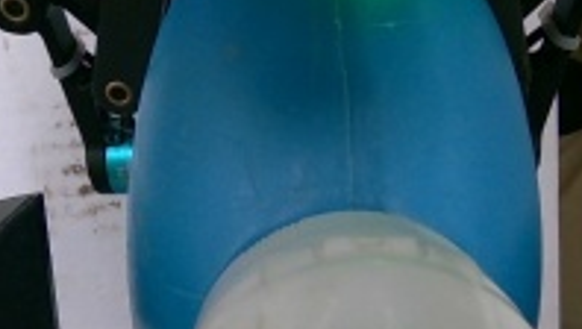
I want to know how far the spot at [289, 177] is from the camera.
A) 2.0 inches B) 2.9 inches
B
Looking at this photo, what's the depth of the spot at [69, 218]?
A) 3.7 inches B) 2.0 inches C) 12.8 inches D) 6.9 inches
C
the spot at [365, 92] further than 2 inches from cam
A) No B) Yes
B
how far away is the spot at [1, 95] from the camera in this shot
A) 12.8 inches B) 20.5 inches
A
